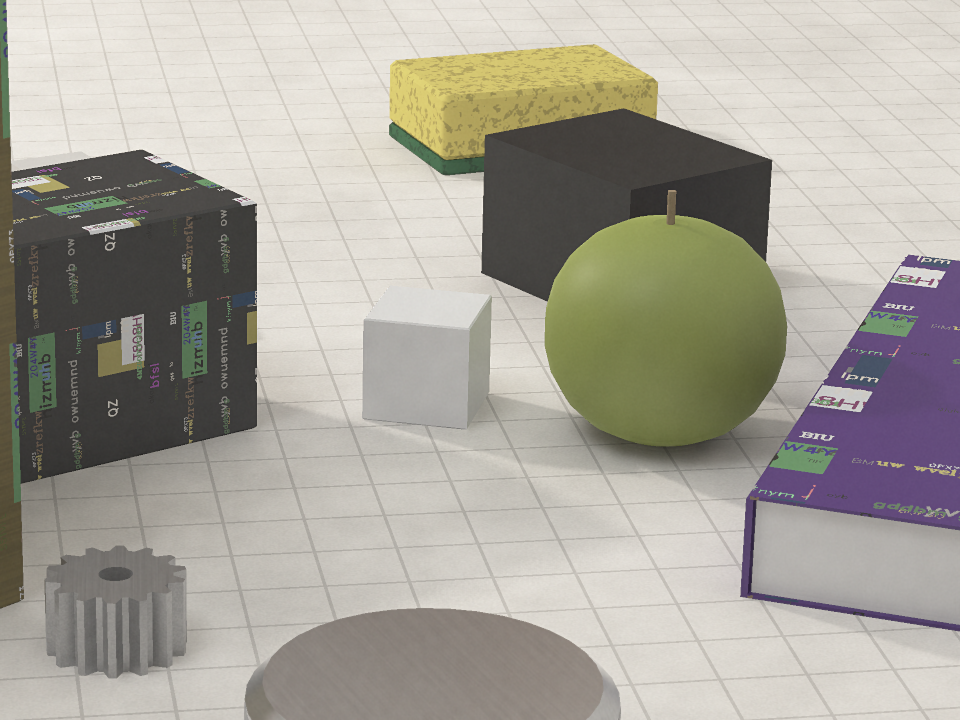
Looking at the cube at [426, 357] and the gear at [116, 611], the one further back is the cube.
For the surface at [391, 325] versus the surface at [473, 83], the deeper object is the surface at [473, 83].
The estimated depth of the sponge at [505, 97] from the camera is 117.6 centimetres.
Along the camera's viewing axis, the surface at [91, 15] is 140.5 centimetres out.
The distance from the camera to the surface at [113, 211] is 88.6 centimetres.
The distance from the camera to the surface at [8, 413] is 78.3 centimetres.
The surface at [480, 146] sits 117.9 centimetres from the camera.
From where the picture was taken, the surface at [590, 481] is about 89.2 centimetres away.
